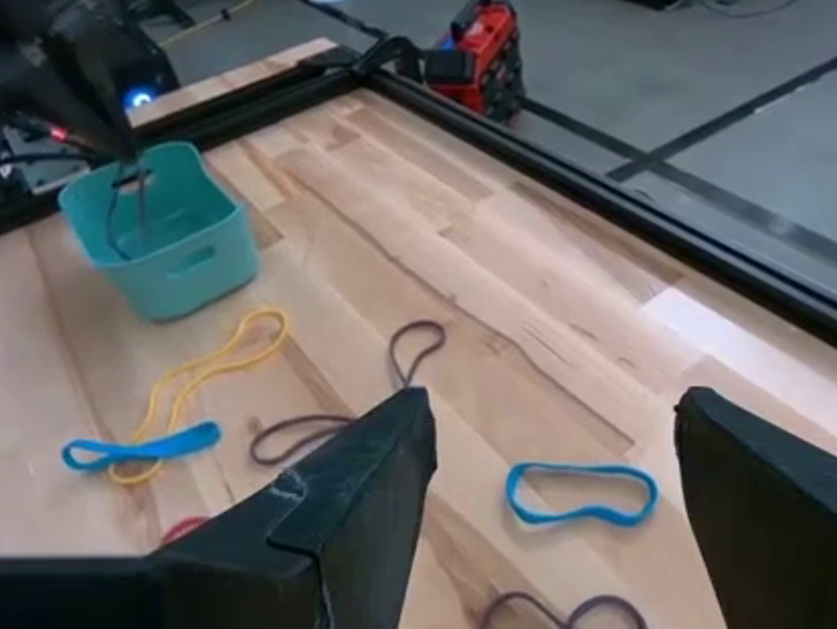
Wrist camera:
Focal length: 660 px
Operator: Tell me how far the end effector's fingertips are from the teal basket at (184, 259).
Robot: 38.9 centimeters
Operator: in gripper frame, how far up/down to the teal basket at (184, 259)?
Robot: down: 6.3 centimeters
